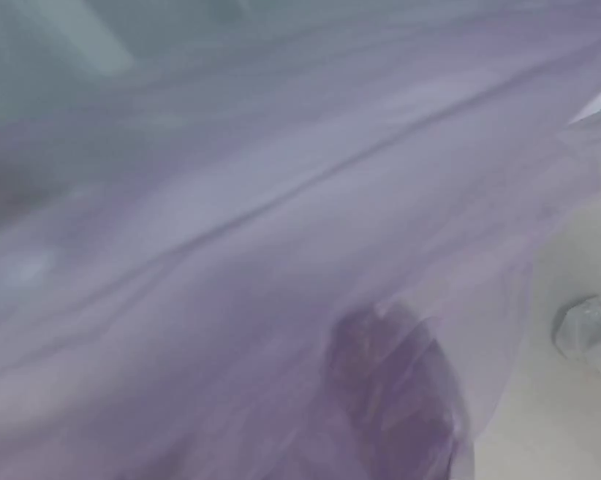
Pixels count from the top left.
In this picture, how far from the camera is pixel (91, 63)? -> Close to 0.391 m.
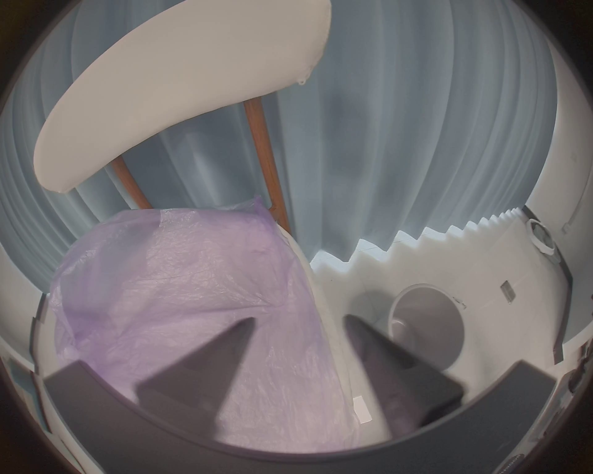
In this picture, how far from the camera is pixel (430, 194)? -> Close to 0.567 m.
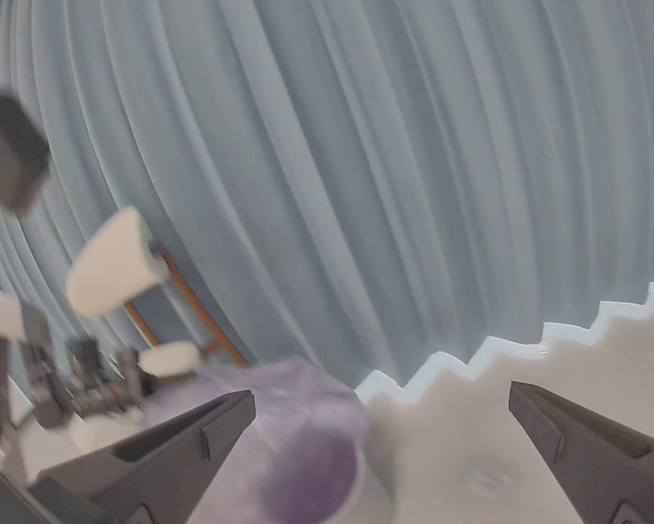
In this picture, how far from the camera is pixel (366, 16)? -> Close to 0.435 m.
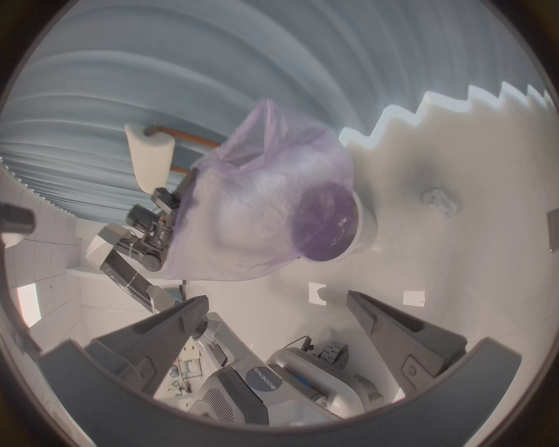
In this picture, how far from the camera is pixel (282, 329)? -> Close to 0.727 m.
